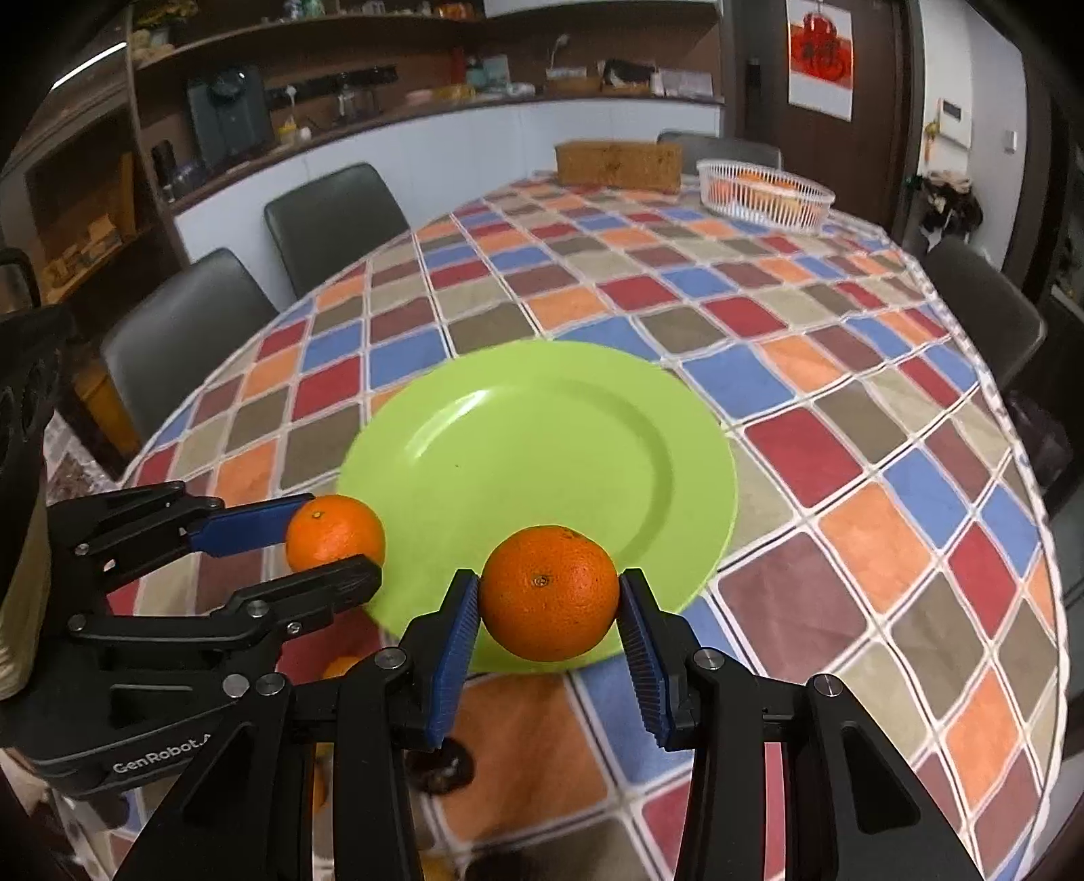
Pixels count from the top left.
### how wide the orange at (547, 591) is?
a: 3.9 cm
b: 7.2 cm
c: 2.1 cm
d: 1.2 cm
a

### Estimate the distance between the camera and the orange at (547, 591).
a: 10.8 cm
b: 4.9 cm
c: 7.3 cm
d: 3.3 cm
a

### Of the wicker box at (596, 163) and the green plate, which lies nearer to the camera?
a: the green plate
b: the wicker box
a

